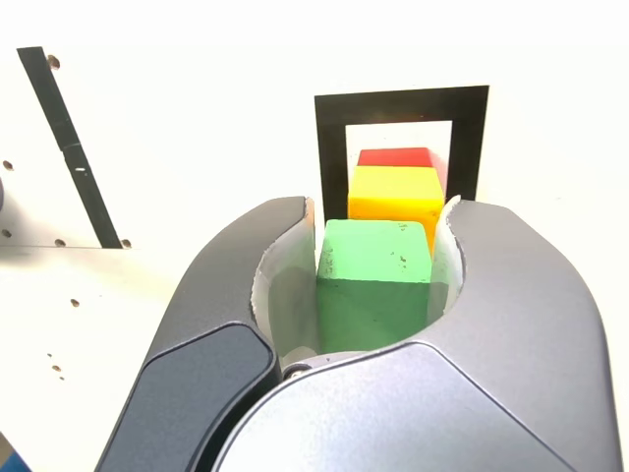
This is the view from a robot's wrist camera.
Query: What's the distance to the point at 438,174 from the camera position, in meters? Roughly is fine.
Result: 0.24
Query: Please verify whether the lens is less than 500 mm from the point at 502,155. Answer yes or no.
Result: yes
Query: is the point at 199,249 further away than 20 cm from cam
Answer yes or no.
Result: yes
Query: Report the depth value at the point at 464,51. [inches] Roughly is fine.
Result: 8
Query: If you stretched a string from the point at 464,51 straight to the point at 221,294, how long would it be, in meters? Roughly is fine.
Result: 0.19
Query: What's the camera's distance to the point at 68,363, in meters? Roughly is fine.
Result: 0.41
